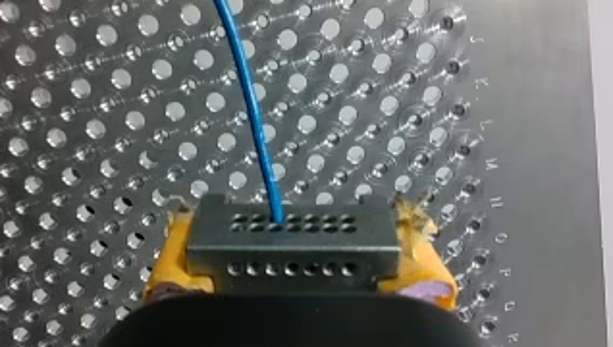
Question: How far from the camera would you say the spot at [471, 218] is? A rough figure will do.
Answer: Depth: 12 in.

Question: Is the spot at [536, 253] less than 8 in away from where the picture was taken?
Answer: Nope.

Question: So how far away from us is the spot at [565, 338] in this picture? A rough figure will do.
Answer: Depth: 12 in.

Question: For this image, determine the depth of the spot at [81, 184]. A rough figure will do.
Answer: About 11 in.

